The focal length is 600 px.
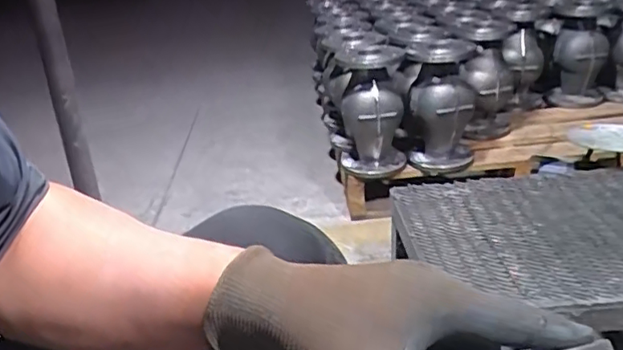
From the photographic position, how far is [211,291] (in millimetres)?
325

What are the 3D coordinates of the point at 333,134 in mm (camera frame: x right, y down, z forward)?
(60, -110, 1623)

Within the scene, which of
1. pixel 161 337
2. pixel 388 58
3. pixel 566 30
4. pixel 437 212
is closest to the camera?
pixel 161 337

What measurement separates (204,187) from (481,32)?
3.412 feet

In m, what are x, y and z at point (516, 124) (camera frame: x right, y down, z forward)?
(0.539, -0.134, 1.569)

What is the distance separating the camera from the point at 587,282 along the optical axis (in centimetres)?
82.6

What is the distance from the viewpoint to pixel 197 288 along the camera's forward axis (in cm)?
32.9

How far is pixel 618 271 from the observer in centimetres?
85.1

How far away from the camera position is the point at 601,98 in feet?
5.459

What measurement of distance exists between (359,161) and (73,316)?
1.081 meters

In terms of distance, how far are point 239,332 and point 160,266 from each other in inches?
2.60

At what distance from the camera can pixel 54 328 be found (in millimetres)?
364

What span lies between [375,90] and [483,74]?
30.1cm

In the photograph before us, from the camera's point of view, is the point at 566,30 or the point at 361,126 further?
the point at 566,30

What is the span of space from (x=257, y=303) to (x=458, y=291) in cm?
10.4

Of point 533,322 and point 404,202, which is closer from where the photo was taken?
point 533,322

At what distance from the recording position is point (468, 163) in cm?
137.4

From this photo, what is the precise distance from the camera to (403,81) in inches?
56.13

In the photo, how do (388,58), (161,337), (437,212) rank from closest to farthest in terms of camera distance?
(161,337), (437,212), (388,58)

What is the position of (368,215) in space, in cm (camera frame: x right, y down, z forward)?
(13.6, 9.7, 143.4)

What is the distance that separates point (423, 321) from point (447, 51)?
39.63 inches

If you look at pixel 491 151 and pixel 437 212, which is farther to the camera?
pixel 491 151

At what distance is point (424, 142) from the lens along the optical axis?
147.5 centimetres
